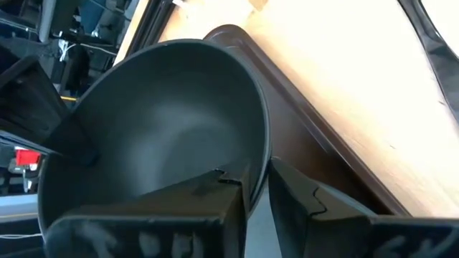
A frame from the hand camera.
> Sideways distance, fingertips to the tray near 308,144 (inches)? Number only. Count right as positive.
+2.4
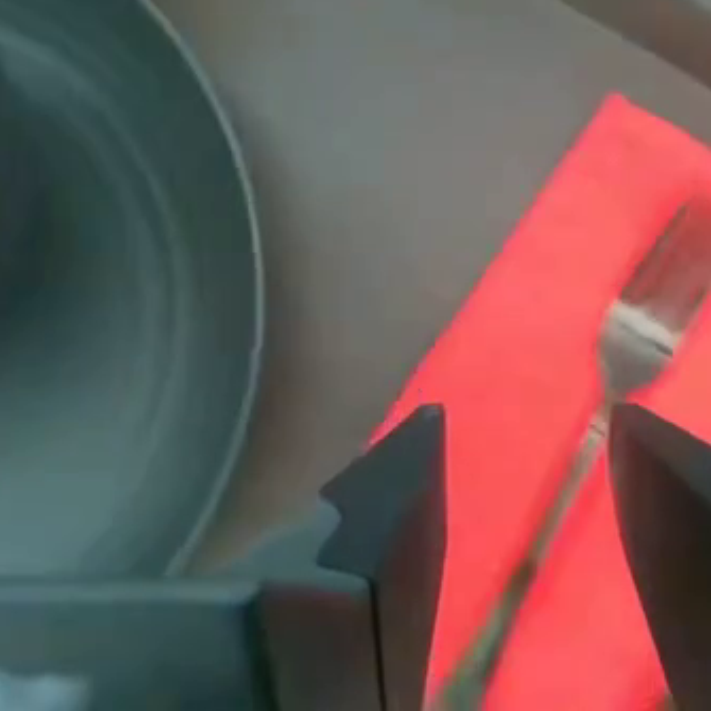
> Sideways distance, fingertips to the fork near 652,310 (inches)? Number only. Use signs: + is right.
+2.3
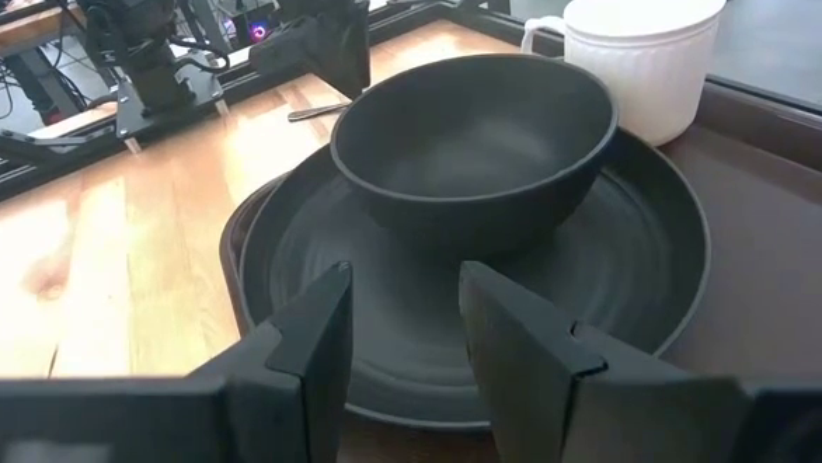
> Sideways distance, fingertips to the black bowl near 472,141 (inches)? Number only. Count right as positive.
+2.1
